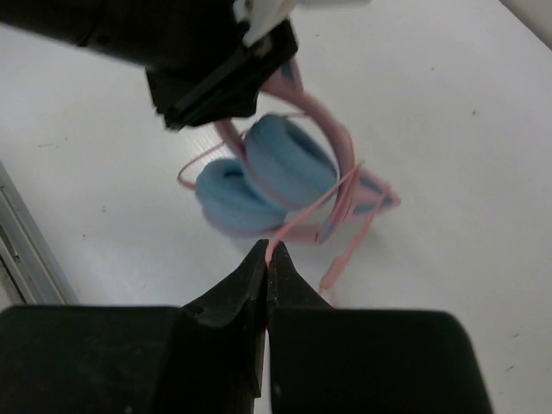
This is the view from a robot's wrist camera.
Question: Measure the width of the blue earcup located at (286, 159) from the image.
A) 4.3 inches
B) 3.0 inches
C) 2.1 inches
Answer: B

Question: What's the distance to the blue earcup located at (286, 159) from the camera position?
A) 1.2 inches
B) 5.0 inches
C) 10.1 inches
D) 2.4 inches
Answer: C

